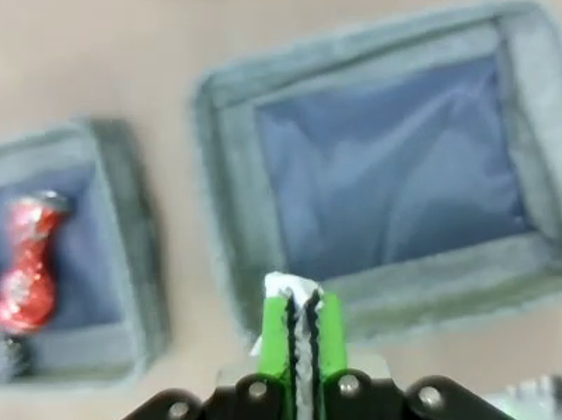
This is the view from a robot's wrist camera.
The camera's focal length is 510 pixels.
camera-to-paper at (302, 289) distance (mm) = 146
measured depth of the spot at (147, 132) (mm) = 446
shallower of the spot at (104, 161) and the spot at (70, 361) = spot at (104, 161)
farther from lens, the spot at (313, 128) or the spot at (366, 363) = spot at (313, 128)
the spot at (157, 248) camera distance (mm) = 453
